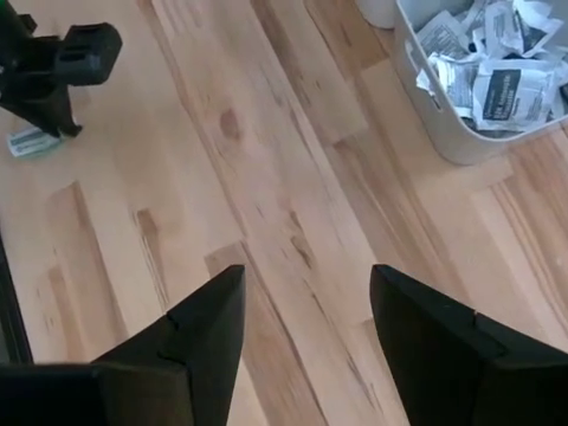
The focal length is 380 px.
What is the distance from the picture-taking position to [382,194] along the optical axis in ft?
1.039

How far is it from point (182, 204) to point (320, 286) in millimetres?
141

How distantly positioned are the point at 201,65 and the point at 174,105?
4.6 centimetres

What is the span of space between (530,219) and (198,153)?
0.915ft

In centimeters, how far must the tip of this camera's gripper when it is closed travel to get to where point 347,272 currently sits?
20.8

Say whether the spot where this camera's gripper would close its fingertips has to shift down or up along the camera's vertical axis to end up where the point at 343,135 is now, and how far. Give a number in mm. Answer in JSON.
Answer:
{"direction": "up", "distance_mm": 85}

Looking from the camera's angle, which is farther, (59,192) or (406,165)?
(59,192)

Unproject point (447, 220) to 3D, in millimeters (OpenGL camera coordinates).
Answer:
(129, -6, -306)

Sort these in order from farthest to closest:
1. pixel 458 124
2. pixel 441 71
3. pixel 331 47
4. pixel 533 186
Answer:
pixel 331 47, pixel 533 186, pixel 441 71, pixel 458 124

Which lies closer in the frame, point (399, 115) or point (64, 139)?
point (399, 115)

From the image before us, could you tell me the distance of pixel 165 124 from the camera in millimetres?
357

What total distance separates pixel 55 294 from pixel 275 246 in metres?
0.210

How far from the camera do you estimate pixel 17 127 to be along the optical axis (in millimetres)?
381

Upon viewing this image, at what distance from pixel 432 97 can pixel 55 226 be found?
0.346m

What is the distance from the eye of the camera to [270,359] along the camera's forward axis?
308 mm

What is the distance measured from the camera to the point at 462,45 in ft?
0.986

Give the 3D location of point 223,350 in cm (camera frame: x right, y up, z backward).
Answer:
(-1.3, -2.8, -7.9)

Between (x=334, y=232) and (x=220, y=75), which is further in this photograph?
(x=220, y=75)

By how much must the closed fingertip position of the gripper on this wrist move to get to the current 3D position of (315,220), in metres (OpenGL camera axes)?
(0.018, 0.012, -0.212)

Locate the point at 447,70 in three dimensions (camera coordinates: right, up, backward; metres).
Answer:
(0.116, 0.101, -0.272)

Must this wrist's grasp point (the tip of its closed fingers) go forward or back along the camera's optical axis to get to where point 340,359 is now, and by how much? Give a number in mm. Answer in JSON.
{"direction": "forward", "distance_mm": 191}

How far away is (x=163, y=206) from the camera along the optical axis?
0.344m

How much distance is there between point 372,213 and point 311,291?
80 mm

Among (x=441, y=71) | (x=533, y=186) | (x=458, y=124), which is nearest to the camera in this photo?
(x=458, y=124)

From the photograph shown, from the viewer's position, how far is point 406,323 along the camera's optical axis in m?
0.083

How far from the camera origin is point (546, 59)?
0.276 metres

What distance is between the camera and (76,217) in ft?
1.164
